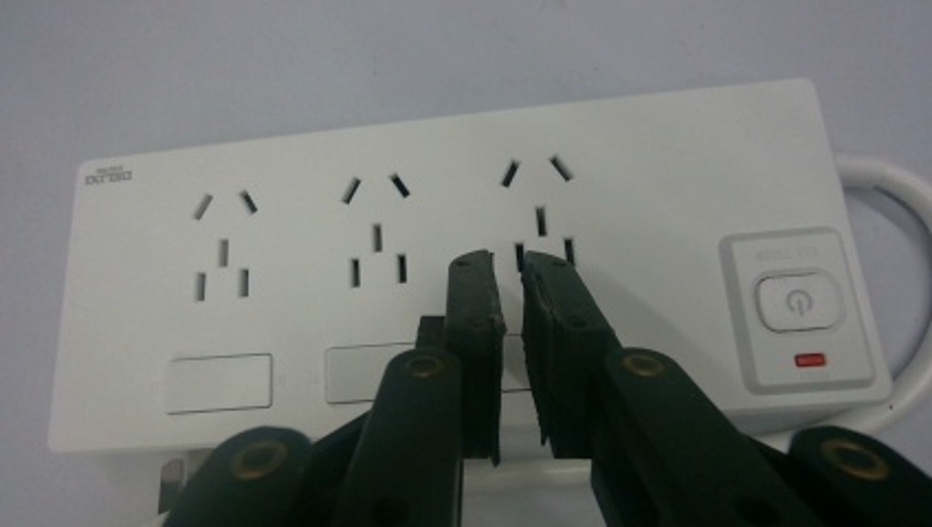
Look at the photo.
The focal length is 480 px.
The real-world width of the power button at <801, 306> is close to 1.8 centimetres.
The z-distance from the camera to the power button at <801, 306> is 11.3 centimetres.
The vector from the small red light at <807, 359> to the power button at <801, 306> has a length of 1.2 centimetres.
